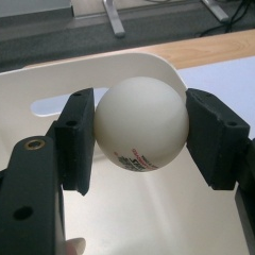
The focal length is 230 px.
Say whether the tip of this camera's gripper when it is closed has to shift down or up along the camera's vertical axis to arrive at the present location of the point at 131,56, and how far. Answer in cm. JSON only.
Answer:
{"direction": "up", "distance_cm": 5.9}

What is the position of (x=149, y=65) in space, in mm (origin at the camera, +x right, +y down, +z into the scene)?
(20, -56, 208)

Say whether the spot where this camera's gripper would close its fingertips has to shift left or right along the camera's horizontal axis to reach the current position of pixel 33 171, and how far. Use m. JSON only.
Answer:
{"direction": "left", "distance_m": 0.030}

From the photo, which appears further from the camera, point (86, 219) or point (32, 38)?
point (32, 38)

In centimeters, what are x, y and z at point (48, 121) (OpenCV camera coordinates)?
(-8.3, -0.6, 23.9)

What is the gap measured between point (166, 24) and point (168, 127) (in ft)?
5.825

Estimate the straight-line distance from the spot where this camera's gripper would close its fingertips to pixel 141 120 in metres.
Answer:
0.008

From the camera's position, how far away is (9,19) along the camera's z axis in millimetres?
1616

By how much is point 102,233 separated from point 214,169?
0.203 meters

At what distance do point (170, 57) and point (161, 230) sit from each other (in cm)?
32.9

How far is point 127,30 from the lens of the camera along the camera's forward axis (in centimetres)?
162.1

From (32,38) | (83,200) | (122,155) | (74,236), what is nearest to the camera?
(122,155)

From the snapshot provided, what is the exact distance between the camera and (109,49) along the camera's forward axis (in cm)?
149.6

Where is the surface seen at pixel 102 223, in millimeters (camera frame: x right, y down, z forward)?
(-28, 108, 258)

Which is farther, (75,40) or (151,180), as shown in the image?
(75,40)

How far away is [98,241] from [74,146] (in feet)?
0.669

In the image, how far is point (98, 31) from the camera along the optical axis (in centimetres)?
160.3

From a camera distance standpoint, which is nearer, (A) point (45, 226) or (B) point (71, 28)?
(A) point (45, 226)

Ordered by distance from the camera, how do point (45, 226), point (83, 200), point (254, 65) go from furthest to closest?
point (254, 65), point (83, 200), point (45, 226)

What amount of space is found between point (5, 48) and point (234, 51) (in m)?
1.459

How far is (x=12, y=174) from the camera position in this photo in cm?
6.3

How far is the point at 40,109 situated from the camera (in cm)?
34.8

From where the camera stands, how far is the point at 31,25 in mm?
1609

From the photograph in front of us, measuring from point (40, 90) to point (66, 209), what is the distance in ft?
0.459

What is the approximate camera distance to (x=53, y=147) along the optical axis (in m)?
0.076

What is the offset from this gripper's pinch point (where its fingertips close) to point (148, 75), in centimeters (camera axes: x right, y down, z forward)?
(1.6, -4.4, 10.9)

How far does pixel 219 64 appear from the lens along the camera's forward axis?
42.2 cm
